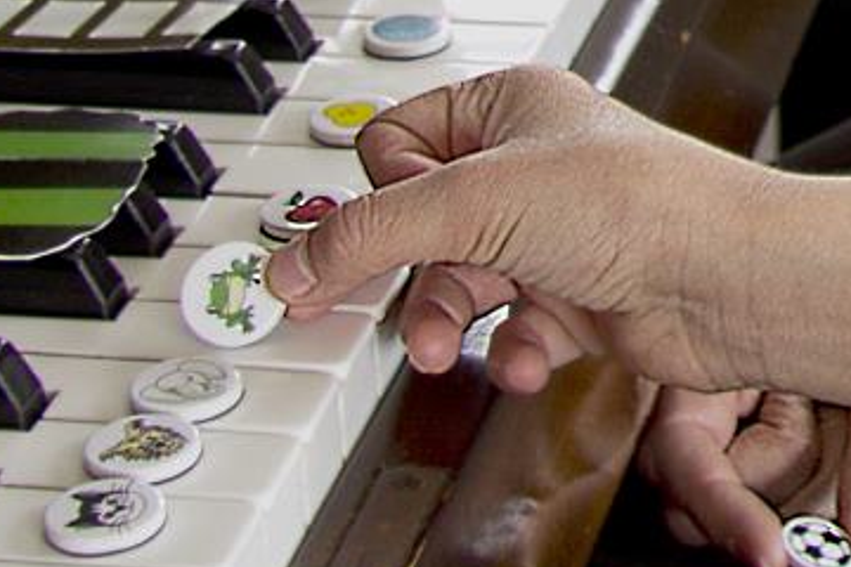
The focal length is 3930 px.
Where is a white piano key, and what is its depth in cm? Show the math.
Location: (251, 414)
Edges: (34, 372), (353, 433)
Span in pixels = sqrt((353 - 34)**2 + (433 - 372)**2) = 325 px
Physical span ~ 5.3 cm
Depth = focal length * physical span / span in pixels = 3930 * 5.3 / 325 = 64.1 cm
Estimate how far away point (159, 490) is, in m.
0.622
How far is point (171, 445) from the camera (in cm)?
63.0
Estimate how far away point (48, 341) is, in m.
0.660
